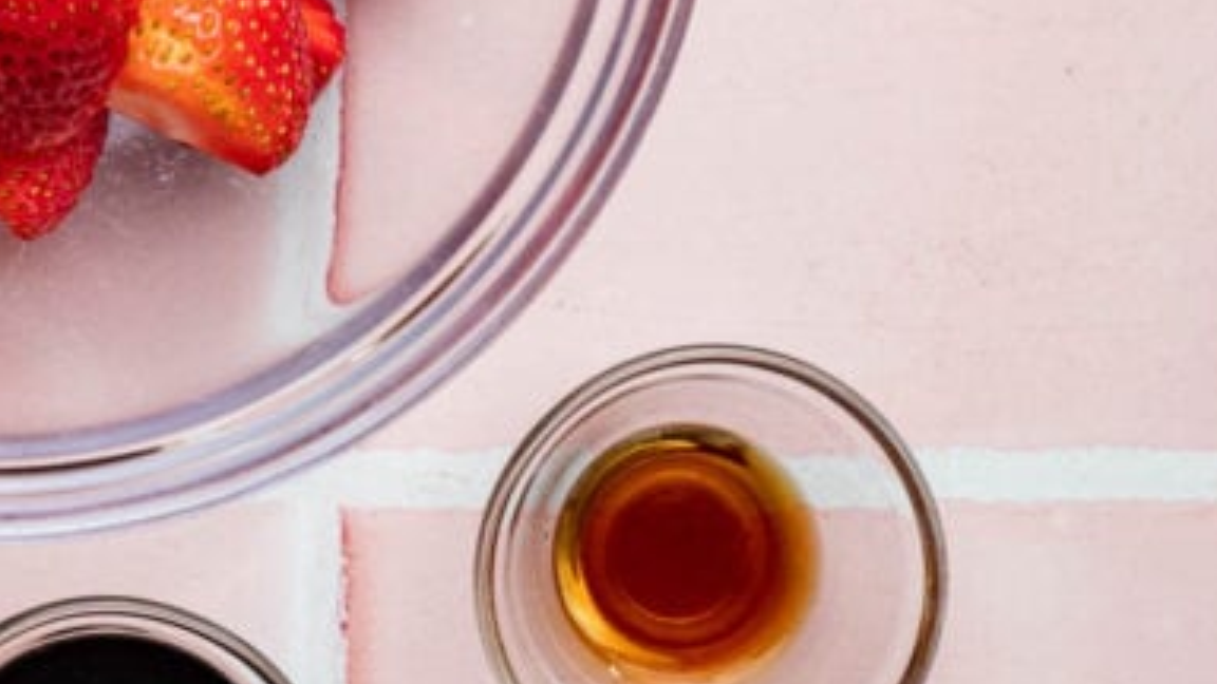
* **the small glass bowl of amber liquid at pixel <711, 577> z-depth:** 608 millimeters
